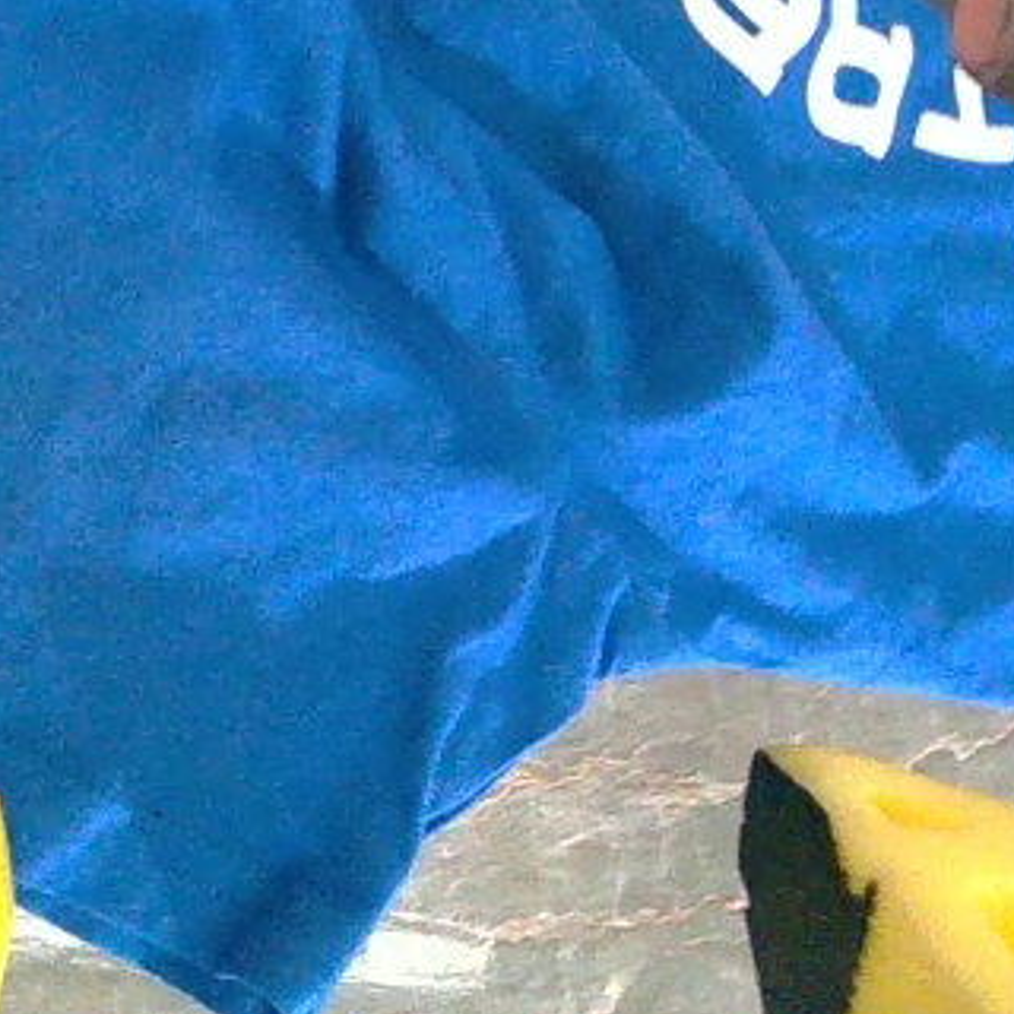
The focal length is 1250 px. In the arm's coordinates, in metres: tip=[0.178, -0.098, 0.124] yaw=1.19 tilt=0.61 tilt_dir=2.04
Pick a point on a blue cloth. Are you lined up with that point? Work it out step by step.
Blue cloth: at (255, 280)
Going straight down, the gripper lands at: (79, 575)
Offset right in the picture: about 0.029 m
Offset up in the picture: about 0.047 m
Picture right, in the arm's axes = (cos(yaw), sin(yaw)) = (cos(1.19), sin(1.19)) = (0.372, 0.928)
Picture up, in the arm's axes = (-sin(yaw), cos(yaw)) = (-0.928, 0.372)
Move = offset right * picture right + offset up * picture up = 0.029 * (0.372, 0.928) + 0.047 * (-0.928, 0.372) = (-0.033, 0.044) m
New position = tip + move = (0.178, -0.098) + (-0.033, 0.044) = (0.145, -0.054) m
Distance to move = sqrt((-0.033)^2 + 0.044^2) = 0.055 m
Lined up (within 0.02 m)? 0.055 >= 0.02, so no
